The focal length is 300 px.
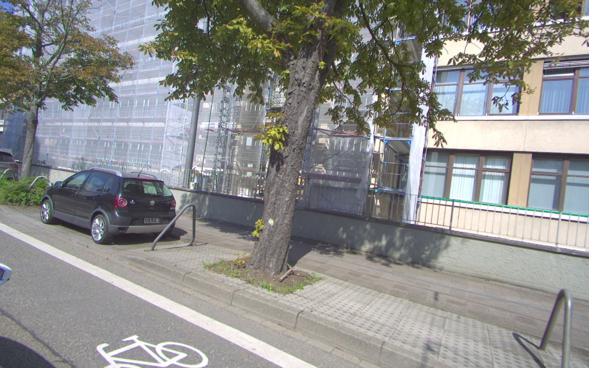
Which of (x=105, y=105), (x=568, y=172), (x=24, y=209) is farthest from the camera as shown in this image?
(x=105, y=105)

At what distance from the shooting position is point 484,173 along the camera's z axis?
15.1 metres

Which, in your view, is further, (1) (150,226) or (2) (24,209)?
(2) (24,209)

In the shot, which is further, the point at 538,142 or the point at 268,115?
the point at 538,142

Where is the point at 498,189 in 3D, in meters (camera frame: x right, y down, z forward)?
(9.89, -0.13, 14.80)

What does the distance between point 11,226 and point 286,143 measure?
6662 mm

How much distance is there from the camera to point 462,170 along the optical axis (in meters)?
15.6

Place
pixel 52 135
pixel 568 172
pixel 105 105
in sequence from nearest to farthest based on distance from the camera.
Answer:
pixel 568 172 → pixel 105 105 → pixel 52 135

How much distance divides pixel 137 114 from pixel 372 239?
25.5m

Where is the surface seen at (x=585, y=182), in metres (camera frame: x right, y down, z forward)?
(12.67, -0.41, 13.24)

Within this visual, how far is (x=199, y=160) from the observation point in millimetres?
17949

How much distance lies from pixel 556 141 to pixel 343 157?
9.46m

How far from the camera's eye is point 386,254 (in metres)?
7.95

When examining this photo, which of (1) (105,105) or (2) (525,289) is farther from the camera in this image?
(1) (105,105)

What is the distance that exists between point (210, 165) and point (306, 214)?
1012cm

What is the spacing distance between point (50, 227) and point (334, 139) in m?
11.8

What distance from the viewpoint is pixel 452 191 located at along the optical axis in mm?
15756

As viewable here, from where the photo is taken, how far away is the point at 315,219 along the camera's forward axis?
9030 mm

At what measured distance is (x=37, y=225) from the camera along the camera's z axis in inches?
286

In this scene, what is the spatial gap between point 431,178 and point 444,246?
9992 mm

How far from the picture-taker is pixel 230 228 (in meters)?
9.67

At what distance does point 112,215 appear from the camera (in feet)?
20.0

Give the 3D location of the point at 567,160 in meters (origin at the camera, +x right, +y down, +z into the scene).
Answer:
(12.01, -1.34, 13.38)
